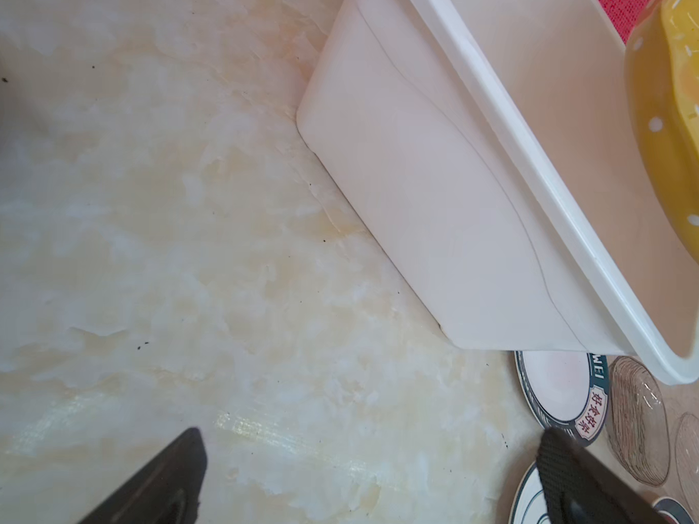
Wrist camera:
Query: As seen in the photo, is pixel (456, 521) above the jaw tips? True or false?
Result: false
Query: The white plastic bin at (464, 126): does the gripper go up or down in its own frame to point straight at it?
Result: up
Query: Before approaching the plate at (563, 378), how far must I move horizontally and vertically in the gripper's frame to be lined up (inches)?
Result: 9.1 in to the right, 9.3 in down
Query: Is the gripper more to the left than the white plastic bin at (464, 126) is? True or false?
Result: true
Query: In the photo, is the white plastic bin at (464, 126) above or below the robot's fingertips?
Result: above
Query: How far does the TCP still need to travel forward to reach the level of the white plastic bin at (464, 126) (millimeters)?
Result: around 135 mm
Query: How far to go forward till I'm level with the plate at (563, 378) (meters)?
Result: around 0.246 m
